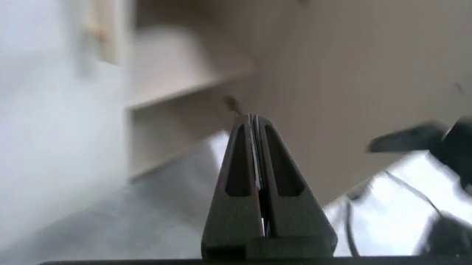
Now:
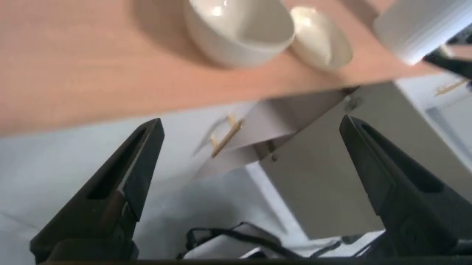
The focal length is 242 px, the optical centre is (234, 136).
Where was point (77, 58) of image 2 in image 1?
out of view
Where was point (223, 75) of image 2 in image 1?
out of view
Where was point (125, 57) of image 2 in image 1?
out of view
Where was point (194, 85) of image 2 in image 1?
out of view
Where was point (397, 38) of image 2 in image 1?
out of view
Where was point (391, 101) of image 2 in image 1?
out of view
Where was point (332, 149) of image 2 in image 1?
[305, 74]
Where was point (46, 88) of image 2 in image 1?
out of view
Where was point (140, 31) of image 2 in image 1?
out of view
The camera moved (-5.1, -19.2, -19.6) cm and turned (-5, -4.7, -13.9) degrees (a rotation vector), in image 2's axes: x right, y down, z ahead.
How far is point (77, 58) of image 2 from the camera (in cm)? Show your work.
Same point in image 1: out of view, so can't triangulate
Estimated depth ≈ 21.6 cm
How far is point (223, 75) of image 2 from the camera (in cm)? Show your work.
Same point in image 1: out of view, so can't triangulate
Estimated depth ≈ 28.3 cm
